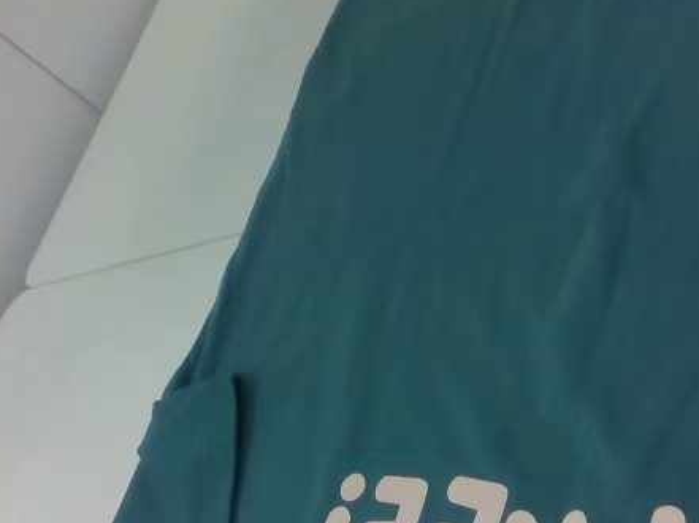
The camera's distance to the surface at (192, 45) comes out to 88.5 cm.
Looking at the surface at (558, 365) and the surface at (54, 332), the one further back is the surface at (54, 332).
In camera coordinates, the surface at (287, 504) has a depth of 45.0 cm.
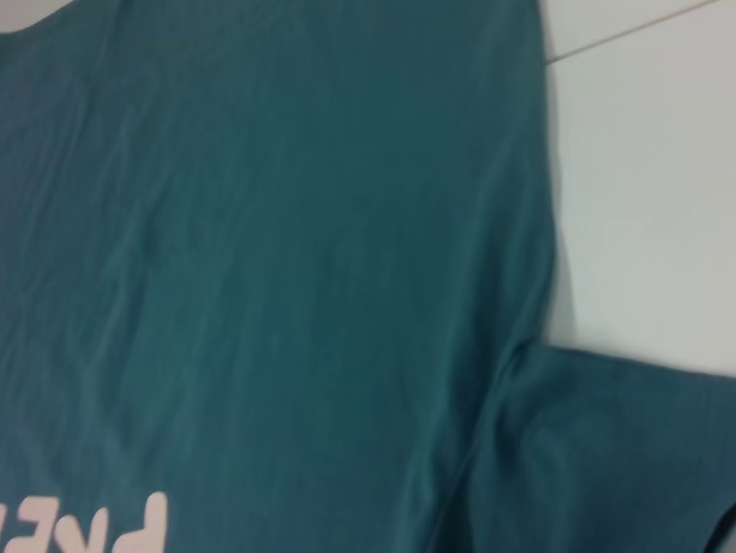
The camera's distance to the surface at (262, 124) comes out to 42.1 cm.
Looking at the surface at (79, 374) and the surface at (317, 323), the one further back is the surface at (79, 374).
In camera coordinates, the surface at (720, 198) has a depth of 25.5 cm.
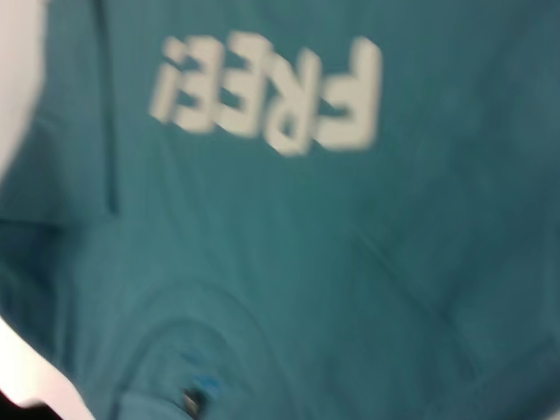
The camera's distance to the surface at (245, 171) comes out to 32.8 cm.
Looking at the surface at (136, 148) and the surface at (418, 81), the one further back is the surface at (136, 148).
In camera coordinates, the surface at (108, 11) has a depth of 42.1 cm.
